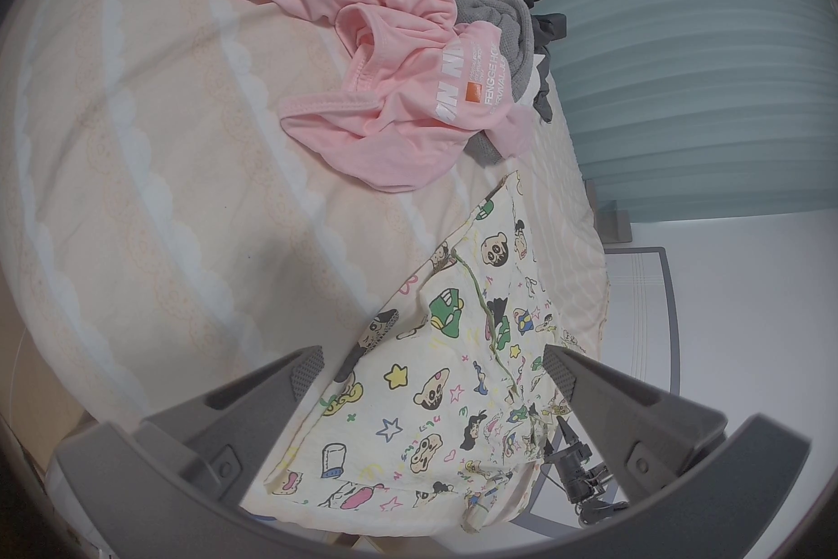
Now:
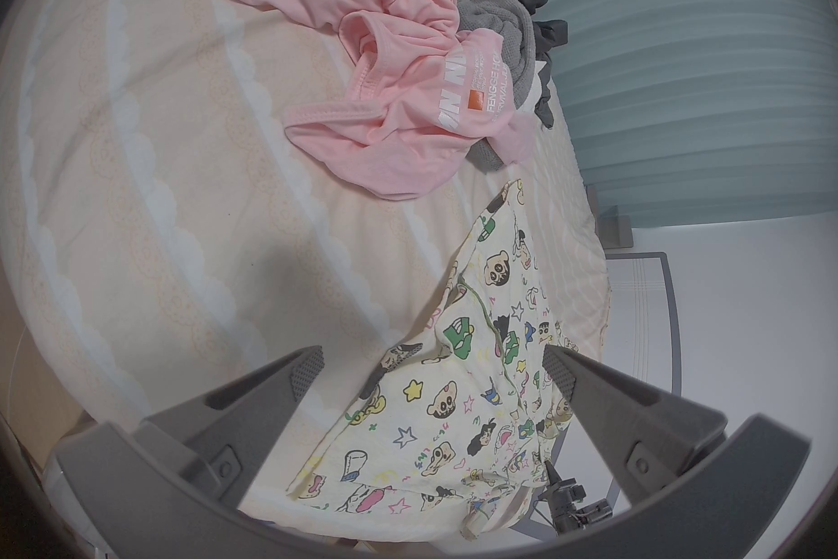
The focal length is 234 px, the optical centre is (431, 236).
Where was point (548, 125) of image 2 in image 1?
[547, 119]
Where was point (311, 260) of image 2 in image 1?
[308, 253]
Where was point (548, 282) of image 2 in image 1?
[546, 276]
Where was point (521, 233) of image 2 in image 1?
[520, 223]
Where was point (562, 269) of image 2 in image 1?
[561, 264]
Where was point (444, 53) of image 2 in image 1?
[441, 45]
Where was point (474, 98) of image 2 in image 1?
[472, 90]
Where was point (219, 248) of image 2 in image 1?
[215, 241]
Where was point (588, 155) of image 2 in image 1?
[587, 150]
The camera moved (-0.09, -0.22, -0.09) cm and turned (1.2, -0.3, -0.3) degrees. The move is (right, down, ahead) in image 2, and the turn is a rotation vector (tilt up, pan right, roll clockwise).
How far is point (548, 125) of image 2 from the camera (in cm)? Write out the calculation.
Same point in image 1: (547, 119)
Lens distortion: too large to triangulate
Depth ≈ 55.4 cm
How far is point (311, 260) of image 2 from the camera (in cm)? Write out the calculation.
Same point in image 1: (308, 253)
Lens distortion: too large to triangulate
Depth ≈ 13.8 cm
